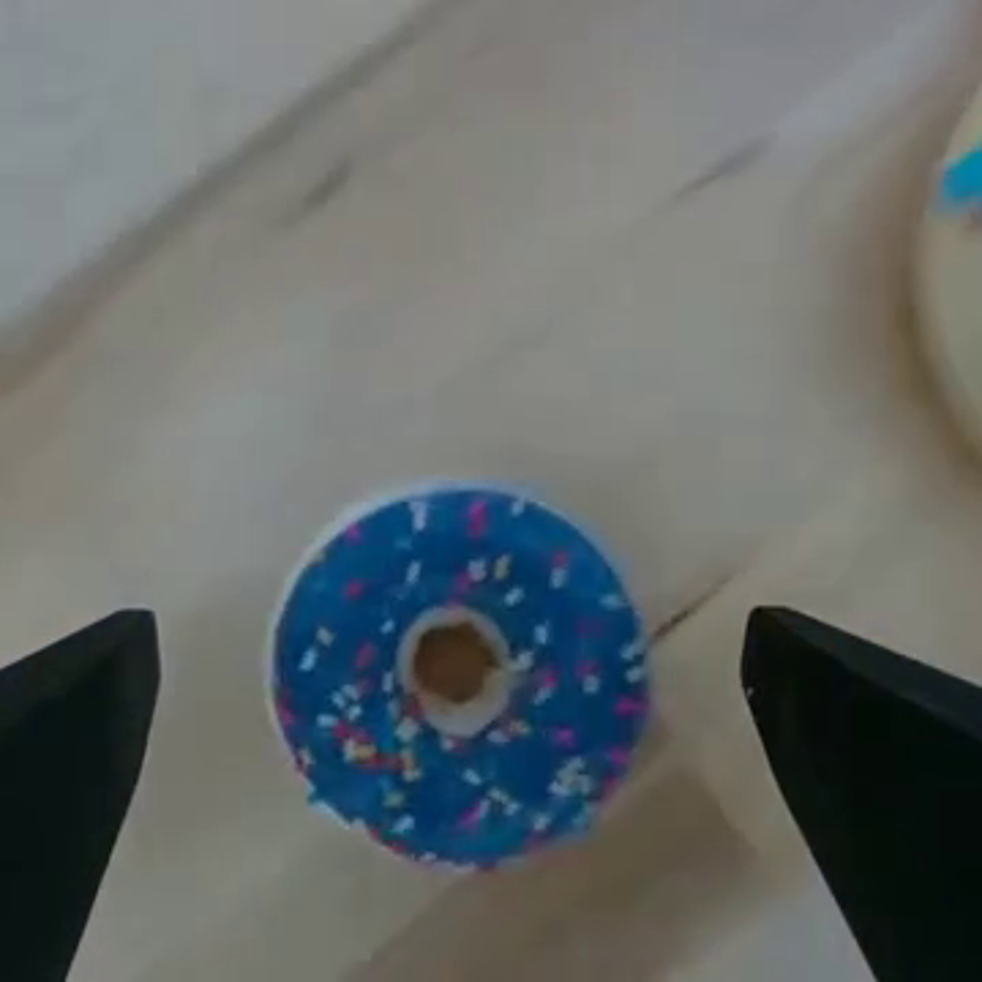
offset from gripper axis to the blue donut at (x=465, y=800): Right 0.0 inches, down 0.6 inches
